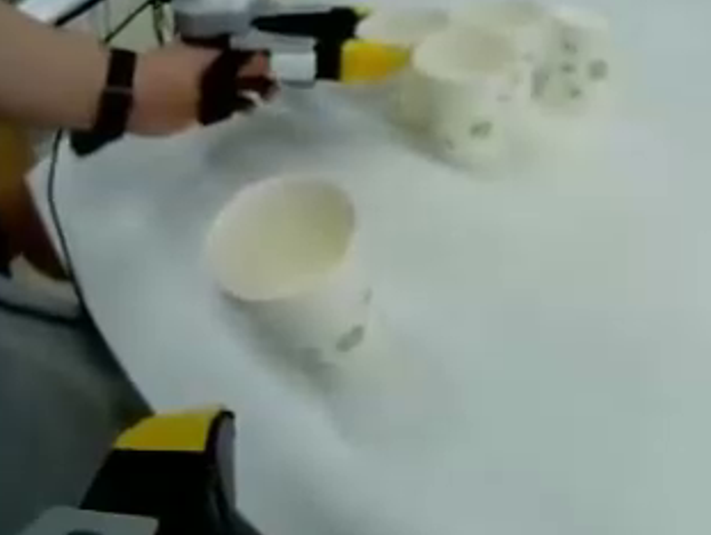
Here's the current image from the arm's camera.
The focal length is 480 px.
<question>How much distance separates the camera from the point at (590,346)? Answer in mm. Answer in a sentence.</question>
<answer>From the viewpoint of this photo, the point at (590,346) is 240mm away.</answer>
<question>How much distance separates the camera from the point at (252,476)? Answer in mm. Answer in a sentence.</question>
<answer>From the viewpoint of this photo, the point at (252,476) is 243mm away.</answer>
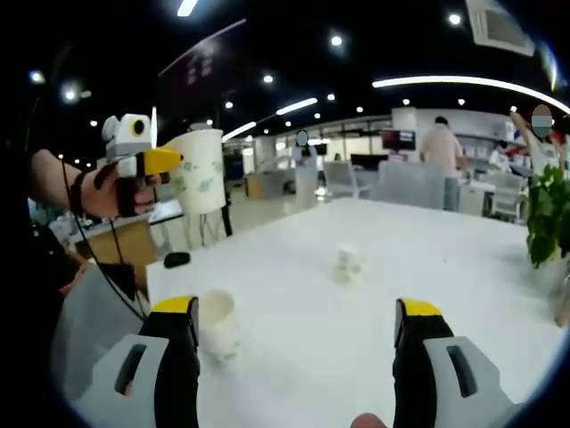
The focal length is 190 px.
<question>How much distance separates the camera from the point at (430,145)? Answer in mm. Answer in a sentence.</question>
<answer>From the viewpoint of this photo, the point at (430,145) is 1731mm away.</answer>
<question>How much distance separates the camera from the point at (171,288)? Answer in mm. Answer in a sentence.</question>
<answer>From the viewpoint of this photo, the point at (171,288) is 383mm away.</answer>
